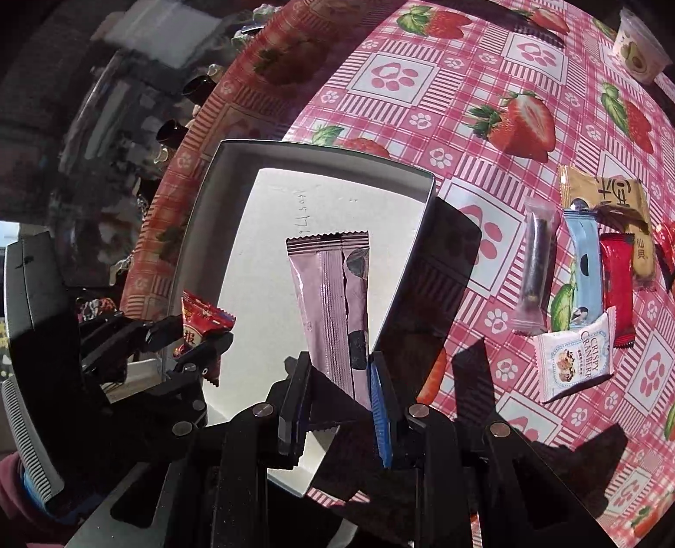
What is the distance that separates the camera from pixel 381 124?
0.217 meters

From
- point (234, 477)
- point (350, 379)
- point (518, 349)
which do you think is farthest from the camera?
point (518, 349)

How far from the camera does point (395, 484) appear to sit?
8.24 inches

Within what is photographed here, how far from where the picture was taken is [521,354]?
0.591 feet

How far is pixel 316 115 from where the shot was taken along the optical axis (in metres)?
0.234

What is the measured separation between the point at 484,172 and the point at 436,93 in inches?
3.69

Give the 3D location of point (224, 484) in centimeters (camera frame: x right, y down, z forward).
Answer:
(-2.4, 4.4, 3.9)

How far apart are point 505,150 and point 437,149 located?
0.215 feet

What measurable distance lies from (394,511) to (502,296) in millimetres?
257

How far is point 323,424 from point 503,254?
18.6 cm

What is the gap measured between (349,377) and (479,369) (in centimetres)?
15.4

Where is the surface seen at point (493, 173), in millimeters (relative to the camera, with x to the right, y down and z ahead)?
(133, -87, 189)

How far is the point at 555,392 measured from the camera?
6.40 inches

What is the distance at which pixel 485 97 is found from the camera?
18.6 cm

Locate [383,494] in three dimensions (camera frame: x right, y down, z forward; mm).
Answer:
(49, 236, 212)

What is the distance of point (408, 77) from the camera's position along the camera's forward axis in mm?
209

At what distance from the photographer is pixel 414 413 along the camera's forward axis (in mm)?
67

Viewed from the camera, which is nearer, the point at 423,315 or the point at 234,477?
the point at 234,477

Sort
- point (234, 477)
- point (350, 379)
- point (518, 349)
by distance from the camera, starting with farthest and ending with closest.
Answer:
1. point (518, 349)
2. point (350, 379)
3. point (234, 477)

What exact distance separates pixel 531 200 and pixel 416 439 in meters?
0.218

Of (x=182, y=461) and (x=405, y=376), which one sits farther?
(x=405, y=376)

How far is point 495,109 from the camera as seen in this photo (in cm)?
18.3

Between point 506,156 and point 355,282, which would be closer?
point 355,282
